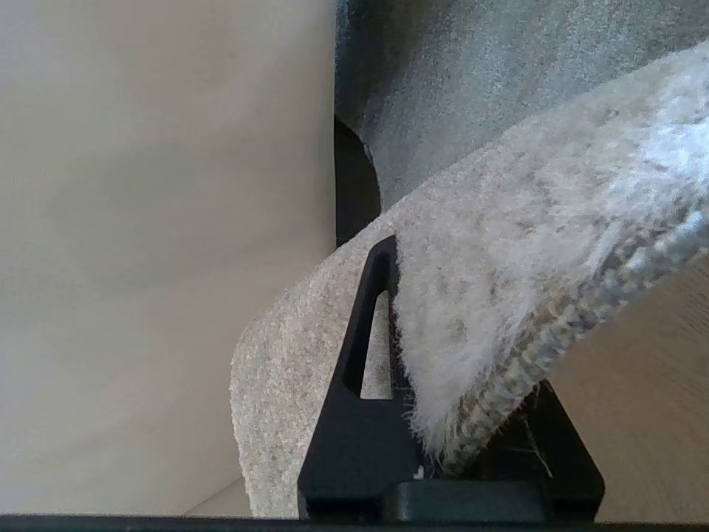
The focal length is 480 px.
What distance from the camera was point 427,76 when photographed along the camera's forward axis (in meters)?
0.409

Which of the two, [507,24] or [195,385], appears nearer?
[507,24]

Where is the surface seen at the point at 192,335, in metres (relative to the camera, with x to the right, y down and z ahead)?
(-0.126, 0.055, 0.380)

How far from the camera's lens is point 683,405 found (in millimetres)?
318

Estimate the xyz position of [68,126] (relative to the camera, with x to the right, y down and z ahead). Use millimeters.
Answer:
(-126, -61, 218)

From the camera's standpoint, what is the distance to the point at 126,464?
0.472 m

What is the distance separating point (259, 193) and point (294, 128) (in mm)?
49

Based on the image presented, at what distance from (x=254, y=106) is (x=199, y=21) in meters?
0.053

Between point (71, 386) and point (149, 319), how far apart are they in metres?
0.073

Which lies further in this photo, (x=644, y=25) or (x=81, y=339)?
(x=81, y=339)

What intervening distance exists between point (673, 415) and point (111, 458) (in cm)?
47.3

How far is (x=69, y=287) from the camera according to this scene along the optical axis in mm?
281

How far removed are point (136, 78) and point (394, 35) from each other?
274 mm

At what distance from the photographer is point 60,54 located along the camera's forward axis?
0.197m

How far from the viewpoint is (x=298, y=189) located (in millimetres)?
328

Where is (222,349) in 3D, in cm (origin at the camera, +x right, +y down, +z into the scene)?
(-11.4, 7.3, 42.0)

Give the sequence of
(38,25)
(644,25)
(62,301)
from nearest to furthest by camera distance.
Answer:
(38,25)
(644,25)
(62,301)

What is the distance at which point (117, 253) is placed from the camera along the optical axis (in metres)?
0.283

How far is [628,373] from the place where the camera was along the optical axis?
1.154ft

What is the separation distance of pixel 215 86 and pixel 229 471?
1.818ft

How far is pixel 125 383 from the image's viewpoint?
1.231 feet

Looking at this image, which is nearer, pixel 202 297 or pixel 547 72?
pixel 547 72

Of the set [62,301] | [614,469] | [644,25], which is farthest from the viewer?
[614,469]
